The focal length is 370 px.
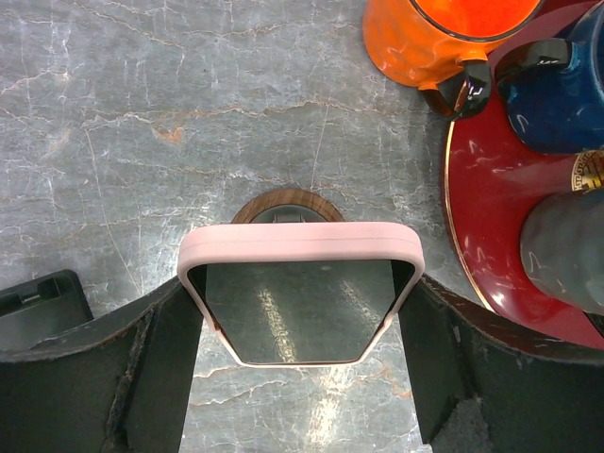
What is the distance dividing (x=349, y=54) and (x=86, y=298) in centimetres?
25.7

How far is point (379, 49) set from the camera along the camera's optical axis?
24.9 centimetres

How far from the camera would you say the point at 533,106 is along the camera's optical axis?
0.807ft

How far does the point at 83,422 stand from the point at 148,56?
257 mm

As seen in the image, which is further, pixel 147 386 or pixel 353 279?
pixel 353 279

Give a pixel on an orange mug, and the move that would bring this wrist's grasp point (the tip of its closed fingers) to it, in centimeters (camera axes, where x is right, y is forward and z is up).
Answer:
(434, 39), offset (7.1, 5.0, 12.1)

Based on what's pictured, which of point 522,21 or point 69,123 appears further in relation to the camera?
point 69,123

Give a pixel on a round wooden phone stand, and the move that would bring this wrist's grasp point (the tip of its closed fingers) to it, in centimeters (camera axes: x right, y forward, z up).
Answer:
(285, 202), offset (-1.4, 11.2, 3.7)

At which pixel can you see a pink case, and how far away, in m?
(300, 284), 0.122 m

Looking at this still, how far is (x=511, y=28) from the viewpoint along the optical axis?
0.195m

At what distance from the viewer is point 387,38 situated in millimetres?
232

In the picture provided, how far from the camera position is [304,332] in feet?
0.521

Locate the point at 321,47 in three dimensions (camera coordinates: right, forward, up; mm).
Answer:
(10, 269, 132)

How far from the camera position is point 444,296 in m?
0.105

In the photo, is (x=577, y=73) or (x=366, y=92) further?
(x=366, y=92)

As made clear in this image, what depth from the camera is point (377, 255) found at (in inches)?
4.25

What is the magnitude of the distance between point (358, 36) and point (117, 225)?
221 mm

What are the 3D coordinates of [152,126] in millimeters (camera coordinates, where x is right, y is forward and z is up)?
(-109, 259, 71)

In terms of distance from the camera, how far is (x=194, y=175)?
0.860ft

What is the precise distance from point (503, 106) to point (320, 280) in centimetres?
24.0
